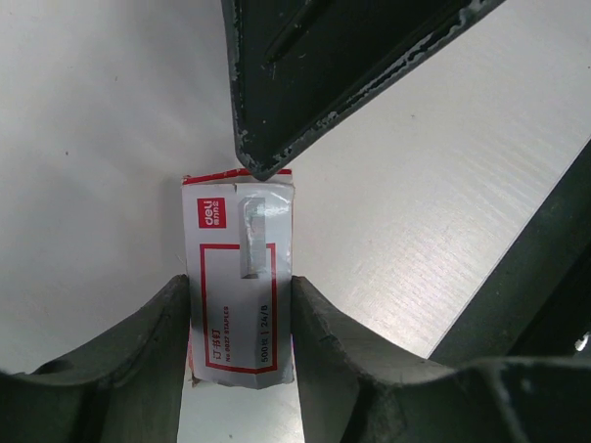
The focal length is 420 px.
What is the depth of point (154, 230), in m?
0.167
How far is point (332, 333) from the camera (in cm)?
9.2
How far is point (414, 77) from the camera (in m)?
0.164
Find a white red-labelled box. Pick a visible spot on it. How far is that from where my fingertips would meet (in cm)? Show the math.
Where the fingertips would meet: pixel (240, 287), depth ≈ 14.9 cm
White red-labelled box: pixel (235, 207), depth ≈ 13.5 cm
Ahead = object depth - fingertip depth = 13.5 - 14.9 = -1.4 cm
Right of the fingertips ≈ -0.1 cm
Down from the fingertips ≈ -2.7 cm
Straight-line distance = √(ahead² + right² + down²) = √((-1.4)² + (-0.1)² + (-2.7)²) = 3.0 cm
